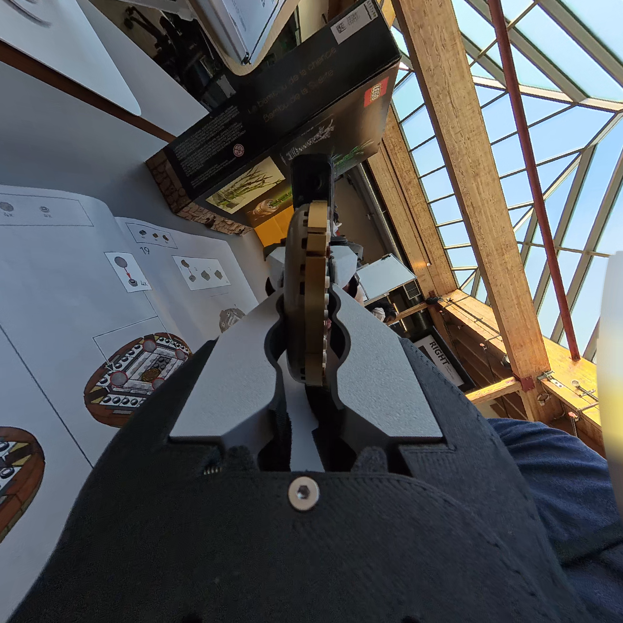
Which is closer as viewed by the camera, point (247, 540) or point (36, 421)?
point (247, 540)

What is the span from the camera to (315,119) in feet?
0.820

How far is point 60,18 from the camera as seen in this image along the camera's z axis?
0.242 metres

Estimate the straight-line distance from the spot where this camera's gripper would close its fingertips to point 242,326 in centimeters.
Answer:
6.1

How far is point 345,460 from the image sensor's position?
34.7 centimetres

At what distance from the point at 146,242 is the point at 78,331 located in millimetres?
109

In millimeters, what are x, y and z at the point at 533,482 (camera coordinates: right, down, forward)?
(278, 215, 327)

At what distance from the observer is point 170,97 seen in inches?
17.37

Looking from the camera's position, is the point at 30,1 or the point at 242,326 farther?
the point at 30,1

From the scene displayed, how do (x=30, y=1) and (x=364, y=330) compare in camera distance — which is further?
(x=30, y=1)

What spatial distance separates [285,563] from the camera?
0.042 metres

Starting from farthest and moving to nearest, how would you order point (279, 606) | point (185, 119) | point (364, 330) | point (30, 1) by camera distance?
point (185, 119)
point (30, 1)
point (364, 330)
point (279, 606)

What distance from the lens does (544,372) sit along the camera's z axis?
499.2 cm

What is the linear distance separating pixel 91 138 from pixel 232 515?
11.72 inches

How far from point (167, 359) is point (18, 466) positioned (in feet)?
0.245

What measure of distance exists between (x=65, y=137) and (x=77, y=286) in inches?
5.37

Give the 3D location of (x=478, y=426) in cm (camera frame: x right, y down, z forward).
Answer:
(4.2, 2.9, 6.6)

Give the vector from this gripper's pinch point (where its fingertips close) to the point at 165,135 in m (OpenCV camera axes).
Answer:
(-0.197, -0.224, 0.200)

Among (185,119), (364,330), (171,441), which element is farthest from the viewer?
(185,119)

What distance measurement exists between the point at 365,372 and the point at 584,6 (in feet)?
22.157

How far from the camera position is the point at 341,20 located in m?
0.229

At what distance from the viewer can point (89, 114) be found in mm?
226

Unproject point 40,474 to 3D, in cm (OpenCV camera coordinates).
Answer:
(-10.5, 6.3, 10.1)

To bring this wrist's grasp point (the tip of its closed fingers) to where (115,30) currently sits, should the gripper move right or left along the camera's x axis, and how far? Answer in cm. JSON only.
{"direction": "left", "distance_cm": 26.4}

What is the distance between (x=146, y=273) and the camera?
20.0cm

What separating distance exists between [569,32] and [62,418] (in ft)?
22.548

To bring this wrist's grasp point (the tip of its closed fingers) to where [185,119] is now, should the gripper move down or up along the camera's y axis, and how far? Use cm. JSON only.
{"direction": "up", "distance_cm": 32.3}
